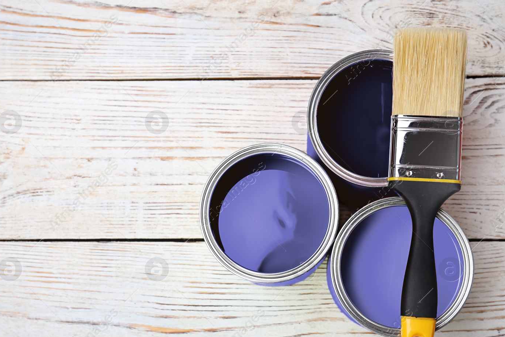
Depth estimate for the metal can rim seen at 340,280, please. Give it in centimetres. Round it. I'd say 41 cm.
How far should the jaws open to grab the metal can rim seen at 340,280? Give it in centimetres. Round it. 11 cm, roughly.
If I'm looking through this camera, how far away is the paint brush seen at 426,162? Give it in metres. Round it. I'd estimate 0.37 m.
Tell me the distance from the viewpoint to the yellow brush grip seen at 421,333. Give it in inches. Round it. The yellow brush grip seen at 421,333 sits about 15 in away.
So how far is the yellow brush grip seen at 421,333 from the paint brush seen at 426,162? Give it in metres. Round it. The distance is about 0.12 m.
